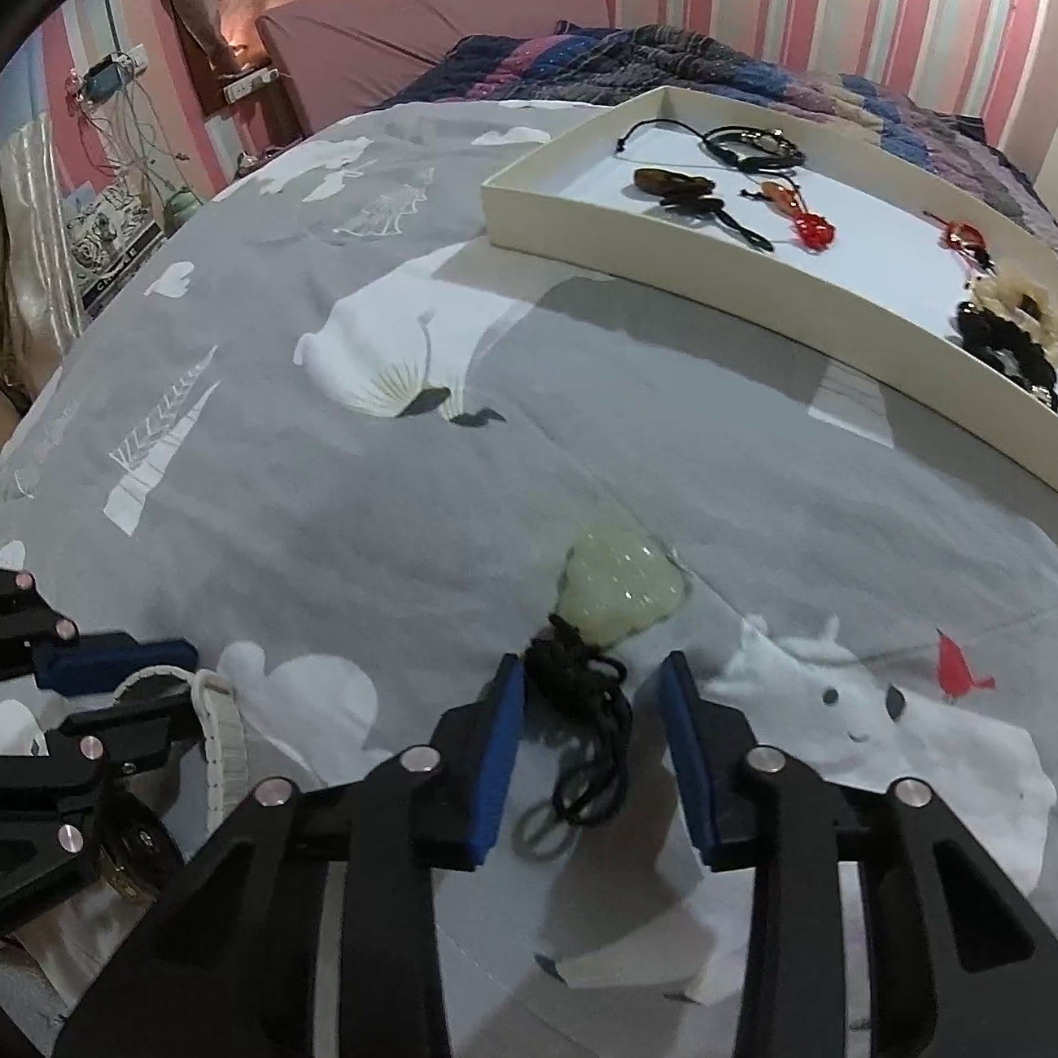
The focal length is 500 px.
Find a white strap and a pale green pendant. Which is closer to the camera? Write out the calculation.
White strap: pixel (222, 732), depth ~ 10.2 cm
Pale green pendant: pixel (620, 587), depth ~ 13.4 cm
Compare the depths: 10.2 < 13.4
Answer: white strap
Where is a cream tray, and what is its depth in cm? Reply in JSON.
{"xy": [792, 286], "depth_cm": 15.7}
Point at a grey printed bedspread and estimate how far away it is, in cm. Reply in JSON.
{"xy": [345, 522], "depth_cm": 14.4}
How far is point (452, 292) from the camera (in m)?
0.191
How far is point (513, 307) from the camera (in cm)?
18.5
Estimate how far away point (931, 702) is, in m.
0.118
